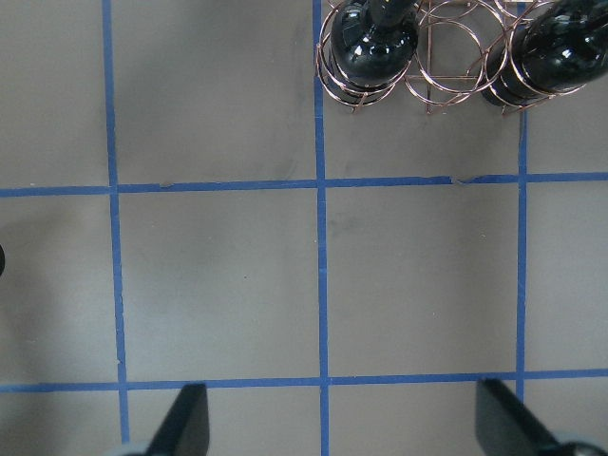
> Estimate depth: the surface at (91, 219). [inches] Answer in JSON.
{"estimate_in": 20.5}
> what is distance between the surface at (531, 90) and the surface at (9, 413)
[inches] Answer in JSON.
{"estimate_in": 27.2}
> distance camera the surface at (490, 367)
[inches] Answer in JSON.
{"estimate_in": 21.0}
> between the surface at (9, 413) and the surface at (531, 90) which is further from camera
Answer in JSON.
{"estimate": "surface at (9, 413)"}
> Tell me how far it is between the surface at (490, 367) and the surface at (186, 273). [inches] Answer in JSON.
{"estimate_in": 15.2}
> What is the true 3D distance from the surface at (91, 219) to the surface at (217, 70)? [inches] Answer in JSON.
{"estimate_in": 9.1}
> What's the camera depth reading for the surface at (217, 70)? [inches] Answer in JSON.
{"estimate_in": 20.0}
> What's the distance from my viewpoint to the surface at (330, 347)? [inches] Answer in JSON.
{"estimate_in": 20.9}
